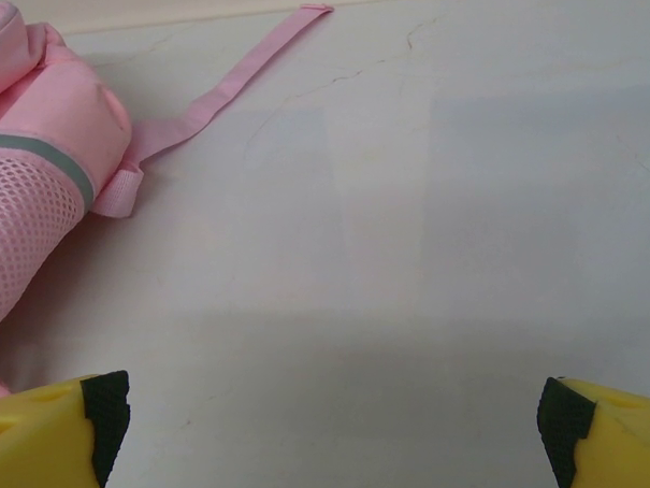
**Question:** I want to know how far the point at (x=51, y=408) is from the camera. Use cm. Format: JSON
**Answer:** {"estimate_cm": 7.4}

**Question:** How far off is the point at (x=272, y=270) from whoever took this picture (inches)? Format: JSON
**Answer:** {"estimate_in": 7.8}

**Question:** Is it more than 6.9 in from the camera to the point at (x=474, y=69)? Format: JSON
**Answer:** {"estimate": true}

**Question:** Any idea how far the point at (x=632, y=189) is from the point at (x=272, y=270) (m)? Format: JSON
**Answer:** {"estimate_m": 0.175}

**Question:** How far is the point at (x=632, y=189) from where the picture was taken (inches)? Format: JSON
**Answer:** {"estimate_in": 7.8}

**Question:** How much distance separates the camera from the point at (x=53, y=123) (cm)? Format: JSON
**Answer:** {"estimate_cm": 19.3}

